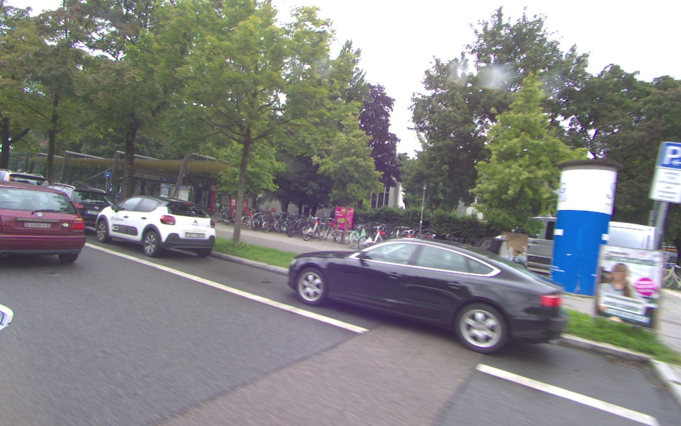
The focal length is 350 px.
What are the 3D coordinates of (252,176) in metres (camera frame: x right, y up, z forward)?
(-4.92, 1.91, 19.56)

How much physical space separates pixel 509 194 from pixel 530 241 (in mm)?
2663

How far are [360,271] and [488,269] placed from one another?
1.91 meters

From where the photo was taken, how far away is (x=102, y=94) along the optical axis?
11876 millimetres

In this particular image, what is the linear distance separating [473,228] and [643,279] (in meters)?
26.2

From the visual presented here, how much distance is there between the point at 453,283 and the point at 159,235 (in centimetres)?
711

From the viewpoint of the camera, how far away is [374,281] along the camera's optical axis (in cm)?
561

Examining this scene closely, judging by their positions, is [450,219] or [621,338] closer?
[621,338]

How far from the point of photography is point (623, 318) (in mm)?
5801

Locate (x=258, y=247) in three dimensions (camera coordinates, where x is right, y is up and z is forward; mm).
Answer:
(-2743, -1101, 11689)

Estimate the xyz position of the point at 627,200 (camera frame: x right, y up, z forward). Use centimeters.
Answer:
(1596, 69, 1940)

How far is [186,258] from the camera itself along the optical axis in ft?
30.9

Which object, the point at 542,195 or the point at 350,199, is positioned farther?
the point at 350,199

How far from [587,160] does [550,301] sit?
24.4 ft

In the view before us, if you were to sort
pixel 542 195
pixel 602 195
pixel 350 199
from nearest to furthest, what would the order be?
pixel 602 195, pixel 542 195, pixel 350 199

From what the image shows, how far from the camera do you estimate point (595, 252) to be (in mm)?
9909

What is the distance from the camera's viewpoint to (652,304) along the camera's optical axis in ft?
18.0

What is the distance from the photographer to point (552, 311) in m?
4.36

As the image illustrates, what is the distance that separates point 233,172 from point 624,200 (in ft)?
72.1

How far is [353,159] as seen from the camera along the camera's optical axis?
15773 mm

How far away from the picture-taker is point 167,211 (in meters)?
8.89

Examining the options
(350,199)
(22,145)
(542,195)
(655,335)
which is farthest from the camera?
(22,145)

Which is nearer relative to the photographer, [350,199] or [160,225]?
[160,225]
